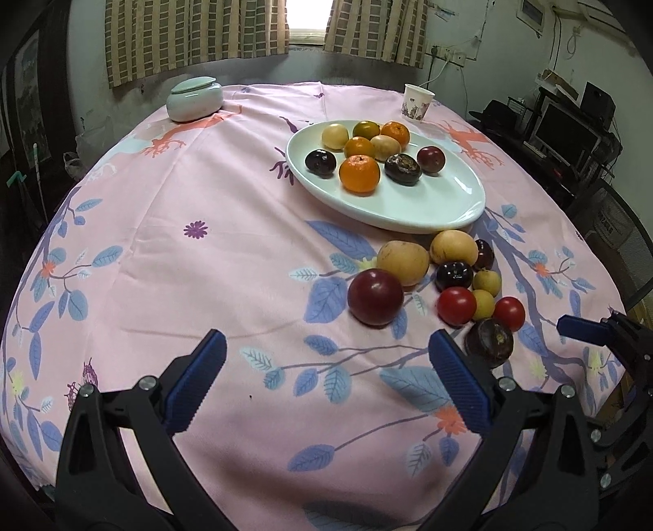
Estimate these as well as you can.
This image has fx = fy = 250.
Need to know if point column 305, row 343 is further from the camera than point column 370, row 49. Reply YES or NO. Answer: NO
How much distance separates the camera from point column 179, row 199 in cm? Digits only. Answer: 25.1
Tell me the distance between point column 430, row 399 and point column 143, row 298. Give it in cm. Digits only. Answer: 23.4
